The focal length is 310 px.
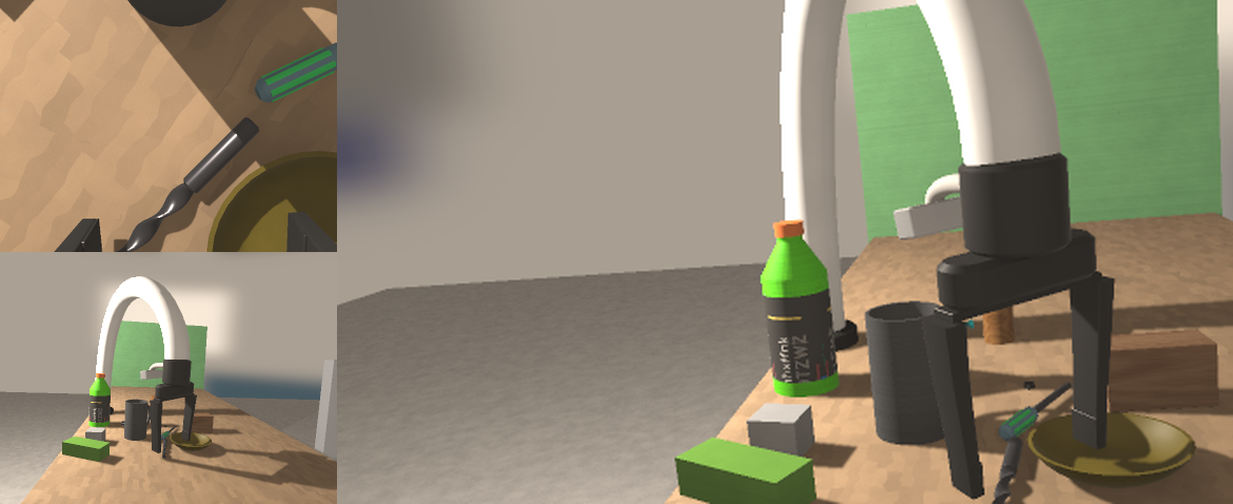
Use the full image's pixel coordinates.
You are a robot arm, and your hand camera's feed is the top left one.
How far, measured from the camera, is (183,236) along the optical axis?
0.609 feet

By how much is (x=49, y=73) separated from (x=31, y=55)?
13 mm

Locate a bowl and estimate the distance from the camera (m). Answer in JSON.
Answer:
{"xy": [260, 241], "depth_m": 0.181}

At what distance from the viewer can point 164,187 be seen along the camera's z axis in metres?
0.183

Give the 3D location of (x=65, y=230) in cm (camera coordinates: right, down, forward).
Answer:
(-6.0, 6.2, 18.7)

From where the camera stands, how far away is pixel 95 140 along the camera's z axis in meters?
0.181

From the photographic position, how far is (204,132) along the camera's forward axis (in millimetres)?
178

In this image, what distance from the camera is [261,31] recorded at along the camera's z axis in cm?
17.1

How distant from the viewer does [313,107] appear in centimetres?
17.5

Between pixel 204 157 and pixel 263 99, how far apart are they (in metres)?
0.047

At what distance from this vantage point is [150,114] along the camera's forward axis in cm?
17.8

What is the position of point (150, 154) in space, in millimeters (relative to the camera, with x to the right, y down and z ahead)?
(-10, 16, 181)

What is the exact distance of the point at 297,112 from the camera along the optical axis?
0.175 metres
